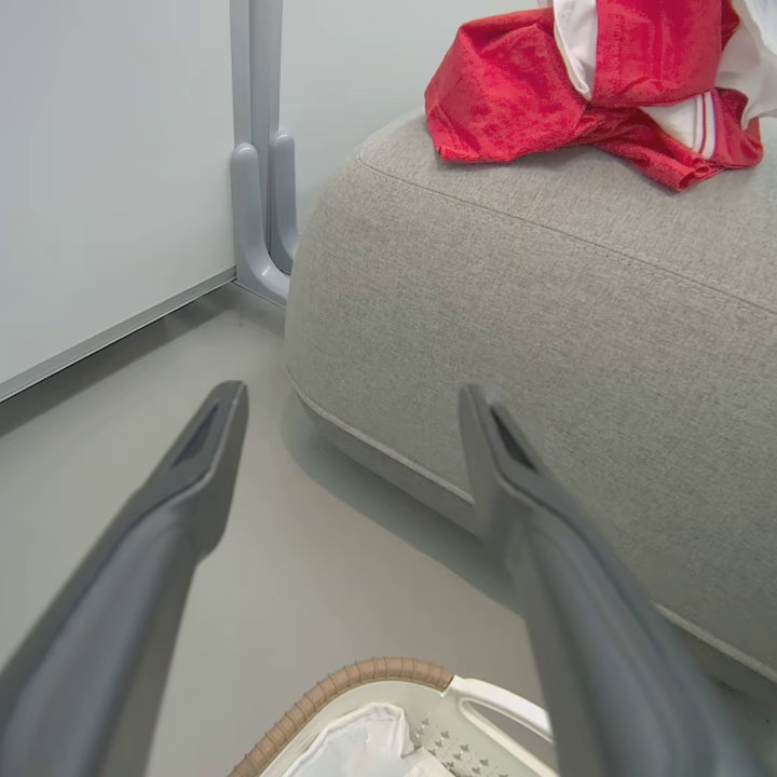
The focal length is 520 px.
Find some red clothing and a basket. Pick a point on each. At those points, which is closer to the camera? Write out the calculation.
Red clothing: at (506, 109), depth ≈ 33.7 cm
Basket: at (439, 697), depth ≈ 28.4 cm
Comparison: 28.4 < 33.7
Closer: basket
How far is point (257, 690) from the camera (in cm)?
40.0
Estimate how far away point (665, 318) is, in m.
0.290
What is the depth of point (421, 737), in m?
0.296
